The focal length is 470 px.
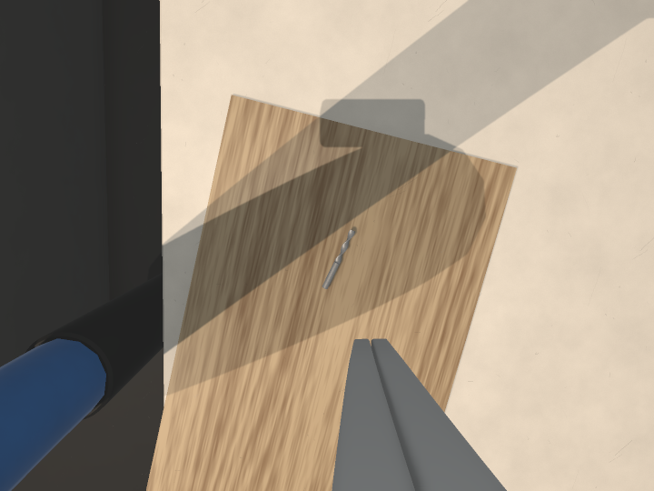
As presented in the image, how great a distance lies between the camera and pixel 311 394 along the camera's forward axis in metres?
0.467

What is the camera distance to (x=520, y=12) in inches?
16.68

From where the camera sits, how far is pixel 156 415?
1.124 m

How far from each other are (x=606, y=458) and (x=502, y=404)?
125 millimetres

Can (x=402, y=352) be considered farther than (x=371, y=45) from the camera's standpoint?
Yes

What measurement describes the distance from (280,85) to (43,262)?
630mm

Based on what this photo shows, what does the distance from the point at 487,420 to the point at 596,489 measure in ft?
0.458

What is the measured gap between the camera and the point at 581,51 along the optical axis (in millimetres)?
428

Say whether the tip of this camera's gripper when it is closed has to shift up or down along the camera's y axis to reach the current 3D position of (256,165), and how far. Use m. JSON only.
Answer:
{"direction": "up", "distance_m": 0.109}

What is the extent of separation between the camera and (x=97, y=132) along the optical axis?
1.003 meters

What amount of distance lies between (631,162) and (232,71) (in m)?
0.385

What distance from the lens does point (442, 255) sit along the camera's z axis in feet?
1.475

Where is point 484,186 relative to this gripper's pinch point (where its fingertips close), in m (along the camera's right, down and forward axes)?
(0.135, -0.089, 0.290)

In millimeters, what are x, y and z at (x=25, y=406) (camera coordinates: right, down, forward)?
(-215, 115, 332)

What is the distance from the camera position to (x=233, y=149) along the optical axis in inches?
17.17

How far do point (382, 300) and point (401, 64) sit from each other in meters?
0.223

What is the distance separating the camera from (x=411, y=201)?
0.443m

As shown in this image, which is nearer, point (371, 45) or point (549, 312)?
point (371, 45)

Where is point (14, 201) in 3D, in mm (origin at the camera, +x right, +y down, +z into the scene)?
(-499, -70, 743)

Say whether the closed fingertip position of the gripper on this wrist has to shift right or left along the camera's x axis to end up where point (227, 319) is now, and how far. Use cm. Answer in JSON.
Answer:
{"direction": "left", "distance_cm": 11.2}

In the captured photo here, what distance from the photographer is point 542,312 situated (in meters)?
0.460

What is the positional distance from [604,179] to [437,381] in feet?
0.828

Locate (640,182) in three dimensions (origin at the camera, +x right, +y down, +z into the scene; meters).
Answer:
(0.299, -0.060, 0.444)

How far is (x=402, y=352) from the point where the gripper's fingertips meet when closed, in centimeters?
32.4
